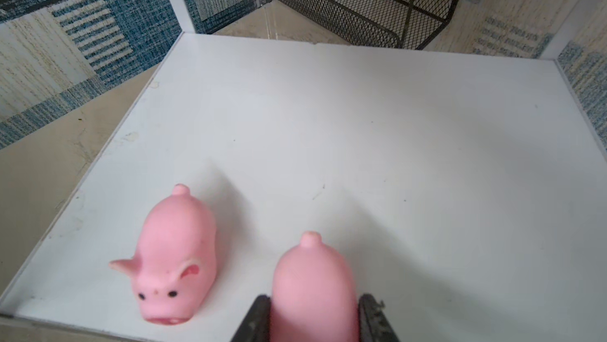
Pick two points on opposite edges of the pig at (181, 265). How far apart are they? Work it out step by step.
True size: about 3.4 cm
Edges: (140, 233), (210, 287)
Size in the image = sqrt((210 - 140)^2 + (287 - 233)^2) = 88 px
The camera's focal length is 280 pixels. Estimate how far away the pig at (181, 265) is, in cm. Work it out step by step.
Depth = focal length * true size / size in the image = 280 * 3.4 / 88 = 10.8 cm
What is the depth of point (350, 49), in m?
0.214
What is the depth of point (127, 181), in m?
0.154
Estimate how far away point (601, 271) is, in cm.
12.3
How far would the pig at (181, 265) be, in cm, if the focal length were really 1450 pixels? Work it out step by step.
Depth = focal length * true size / size in the image = 1450 * 3.4 / 88 = 56.0 cm
